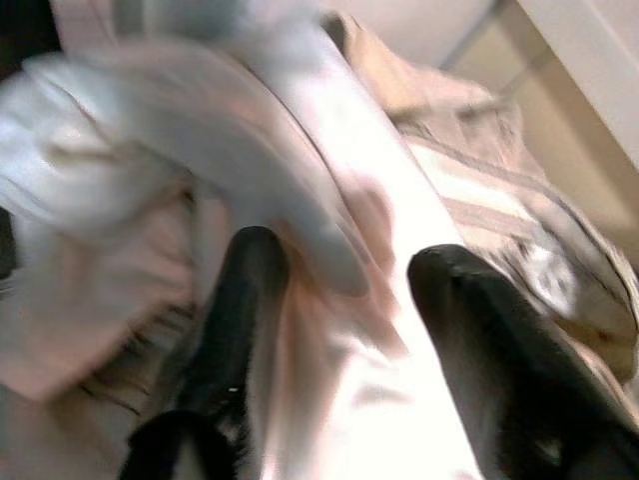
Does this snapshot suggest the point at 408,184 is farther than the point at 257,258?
Yes

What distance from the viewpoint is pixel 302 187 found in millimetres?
102

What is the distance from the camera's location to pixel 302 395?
103 mm

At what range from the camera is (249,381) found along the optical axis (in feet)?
0.195

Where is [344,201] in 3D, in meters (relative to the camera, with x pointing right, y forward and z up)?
(0.007, 0.112, 0.009)

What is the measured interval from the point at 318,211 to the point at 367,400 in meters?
0.053

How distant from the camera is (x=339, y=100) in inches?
4.97

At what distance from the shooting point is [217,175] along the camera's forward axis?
0.109 m

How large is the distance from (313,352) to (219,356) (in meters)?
0.048

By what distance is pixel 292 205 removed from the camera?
0.100m

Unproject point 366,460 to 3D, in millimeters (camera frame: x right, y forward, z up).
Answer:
(12, 106, -59)

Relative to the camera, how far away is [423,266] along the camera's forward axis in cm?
9.3

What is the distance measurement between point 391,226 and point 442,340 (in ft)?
0.137

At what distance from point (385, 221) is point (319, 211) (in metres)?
0.026

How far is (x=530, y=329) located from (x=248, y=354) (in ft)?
0.146

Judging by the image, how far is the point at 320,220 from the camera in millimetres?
99

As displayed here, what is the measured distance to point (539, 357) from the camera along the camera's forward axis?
6.0cm

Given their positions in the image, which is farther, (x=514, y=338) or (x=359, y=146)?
(x=359, y=146)

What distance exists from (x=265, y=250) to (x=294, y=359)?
0.109 feet

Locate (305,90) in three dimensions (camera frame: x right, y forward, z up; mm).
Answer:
(-4, 118, 42)
